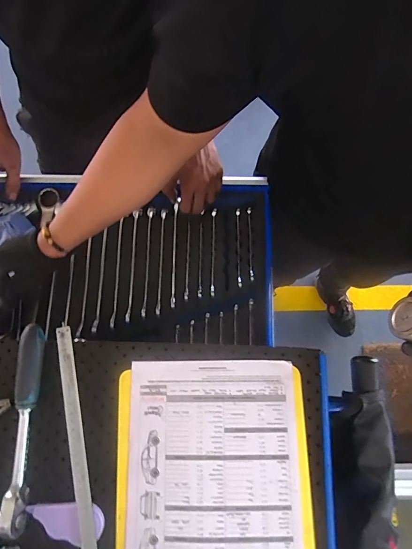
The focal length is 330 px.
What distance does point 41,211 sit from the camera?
66.2 cm

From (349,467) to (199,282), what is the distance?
1.194 ft

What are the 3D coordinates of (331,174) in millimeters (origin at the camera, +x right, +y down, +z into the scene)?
(228, -181, 599)

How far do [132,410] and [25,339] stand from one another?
0.17m

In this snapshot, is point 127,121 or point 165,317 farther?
point 165,317

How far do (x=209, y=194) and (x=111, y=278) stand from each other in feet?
0.78

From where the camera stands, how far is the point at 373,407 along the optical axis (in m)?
0.44

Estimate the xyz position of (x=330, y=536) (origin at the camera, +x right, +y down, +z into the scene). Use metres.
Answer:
(0.150, 0.317, 0.399)

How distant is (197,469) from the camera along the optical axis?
409 mm

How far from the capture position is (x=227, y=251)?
639mm

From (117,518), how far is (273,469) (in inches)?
7.87

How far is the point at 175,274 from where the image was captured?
2.032 ft

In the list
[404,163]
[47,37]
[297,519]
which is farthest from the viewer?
[404,163]

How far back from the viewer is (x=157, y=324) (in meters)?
0.60

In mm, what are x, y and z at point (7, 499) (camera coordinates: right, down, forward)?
(-236, 267, 391)

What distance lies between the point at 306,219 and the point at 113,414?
48.0cm

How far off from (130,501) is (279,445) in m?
0.20

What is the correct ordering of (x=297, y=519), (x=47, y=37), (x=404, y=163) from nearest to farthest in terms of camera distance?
(x=297, y=519), (x=47, y=37), (x=404, y=163)

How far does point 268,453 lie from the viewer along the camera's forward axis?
1.360 ft

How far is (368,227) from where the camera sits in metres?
0.62

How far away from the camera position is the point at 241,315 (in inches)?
24.26

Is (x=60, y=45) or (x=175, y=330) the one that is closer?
(x=60, y=45)

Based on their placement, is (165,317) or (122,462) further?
(165,317)
